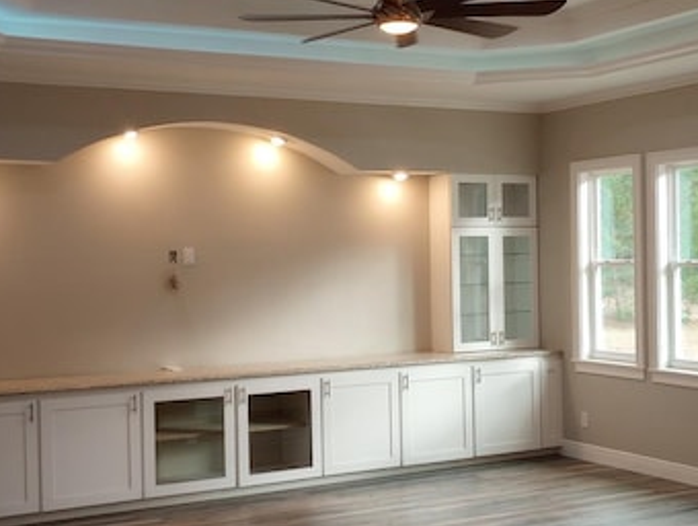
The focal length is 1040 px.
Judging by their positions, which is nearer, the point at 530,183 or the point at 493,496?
the point at 493,496

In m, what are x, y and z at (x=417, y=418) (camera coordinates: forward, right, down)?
(7.51, 0.50, 1.12)

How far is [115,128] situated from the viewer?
669 centimetres

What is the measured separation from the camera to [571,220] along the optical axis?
7.96 meters

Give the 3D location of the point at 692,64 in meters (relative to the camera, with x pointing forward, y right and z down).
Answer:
(6.53, 2.17, -1.25)

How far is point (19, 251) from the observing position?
672 centimetres

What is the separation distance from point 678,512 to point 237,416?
2843 mm

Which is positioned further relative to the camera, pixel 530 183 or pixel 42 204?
pixel 530 183

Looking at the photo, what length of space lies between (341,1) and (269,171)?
179cm

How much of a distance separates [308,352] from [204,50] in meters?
2.52

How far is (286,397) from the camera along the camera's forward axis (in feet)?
23.3

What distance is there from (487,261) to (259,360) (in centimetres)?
197

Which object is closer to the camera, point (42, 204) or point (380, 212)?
point (42, 204)

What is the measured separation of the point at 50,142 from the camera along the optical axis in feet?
21.3

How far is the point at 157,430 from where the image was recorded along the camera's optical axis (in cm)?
662

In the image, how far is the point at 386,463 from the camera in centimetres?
738

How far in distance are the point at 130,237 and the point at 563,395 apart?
11.7 ft

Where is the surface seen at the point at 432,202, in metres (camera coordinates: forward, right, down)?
(8.20, 0.66, -0.48)

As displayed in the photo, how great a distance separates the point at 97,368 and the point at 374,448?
6.57ft

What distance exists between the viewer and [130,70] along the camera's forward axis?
638cm

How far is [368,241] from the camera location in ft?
26.2
